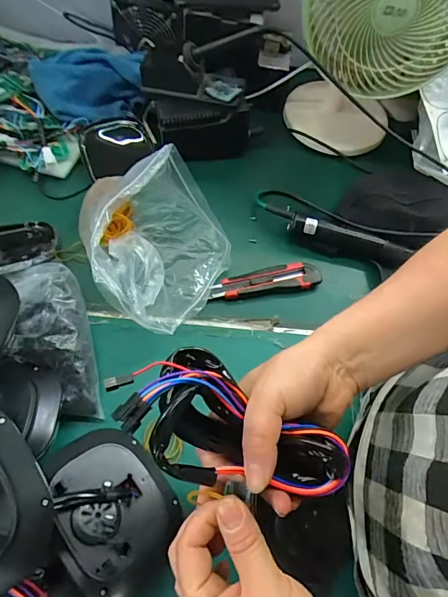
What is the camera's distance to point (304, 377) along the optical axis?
27.2 cm

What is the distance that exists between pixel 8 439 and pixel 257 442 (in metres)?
0.202

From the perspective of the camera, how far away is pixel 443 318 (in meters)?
0.297

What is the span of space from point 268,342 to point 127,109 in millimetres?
464

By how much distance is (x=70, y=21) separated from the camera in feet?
2.444

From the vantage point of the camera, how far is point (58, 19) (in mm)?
751

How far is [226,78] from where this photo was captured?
65.1 centimetres

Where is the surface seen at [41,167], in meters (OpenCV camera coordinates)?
(-0.287, -0.206, 0.638)

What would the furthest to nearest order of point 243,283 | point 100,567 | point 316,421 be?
point 243,283
point 100,567
point 316,421

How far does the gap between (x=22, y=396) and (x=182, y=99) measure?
485 millimetres

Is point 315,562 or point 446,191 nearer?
point 315,562

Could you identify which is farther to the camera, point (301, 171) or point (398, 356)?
point (301, 171)

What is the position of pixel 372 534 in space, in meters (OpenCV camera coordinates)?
(0.122, 0.193, 0.333)

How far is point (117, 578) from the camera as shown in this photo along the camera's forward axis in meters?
0.341

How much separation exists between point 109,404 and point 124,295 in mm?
138

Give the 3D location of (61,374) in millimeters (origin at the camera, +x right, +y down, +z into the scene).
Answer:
(-180, 84, 449)

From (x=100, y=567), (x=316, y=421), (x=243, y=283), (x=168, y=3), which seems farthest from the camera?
(x=168, y=3)

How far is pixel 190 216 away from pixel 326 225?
0.202m

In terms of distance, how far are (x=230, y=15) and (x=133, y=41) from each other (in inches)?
8.47

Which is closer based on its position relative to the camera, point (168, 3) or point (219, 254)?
point (219, 254)

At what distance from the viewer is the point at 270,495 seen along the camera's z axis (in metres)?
0.261

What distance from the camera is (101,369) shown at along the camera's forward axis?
1.643ft

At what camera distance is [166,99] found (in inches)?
25.34
